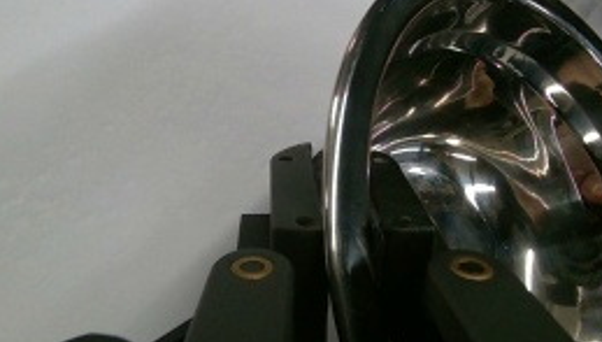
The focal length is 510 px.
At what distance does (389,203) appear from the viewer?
8.5 cm

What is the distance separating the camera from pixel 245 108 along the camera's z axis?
0.165 metres

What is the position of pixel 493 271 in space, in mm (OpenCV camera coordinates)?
(27, 14, 72)

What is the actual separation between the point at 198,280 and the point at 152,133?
45mm

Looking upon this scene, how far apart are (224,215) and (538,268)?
10.6cm

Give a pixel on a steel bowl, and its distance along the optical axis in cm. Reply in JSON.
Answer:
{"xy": [535, 196], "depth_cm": 17.6}

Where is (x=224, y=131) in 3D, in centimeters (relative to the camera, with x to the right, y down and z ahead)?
(-2.4, -1.3, 15.9)

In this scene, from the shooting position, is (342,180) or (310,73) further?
(310,73)

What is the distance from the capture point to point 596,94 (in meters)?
0.173

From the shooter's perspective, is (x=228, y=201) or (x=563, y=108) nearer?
(x=228, y=201)

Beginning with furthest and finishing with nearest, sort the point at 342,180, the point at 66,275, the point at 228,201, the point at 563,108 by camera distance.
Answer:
the point at 563,108 > the point at 228,201 > the point at 66,275 > the point at 342,180

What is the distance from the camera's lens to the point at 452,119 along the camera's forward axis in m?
0.171

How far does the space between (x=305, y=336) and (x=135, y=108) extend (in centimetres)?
9.4

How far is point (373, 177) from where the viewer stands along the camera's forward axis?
0.309 feet

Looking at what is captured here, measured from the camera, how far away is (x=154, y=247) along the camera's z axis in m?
0.141

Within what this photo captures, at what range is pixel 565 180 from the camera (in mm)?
176

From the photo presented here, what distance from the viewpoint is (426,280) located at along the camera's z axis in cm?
7.3

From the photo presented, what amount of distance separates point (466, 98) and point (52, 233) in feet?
0.437
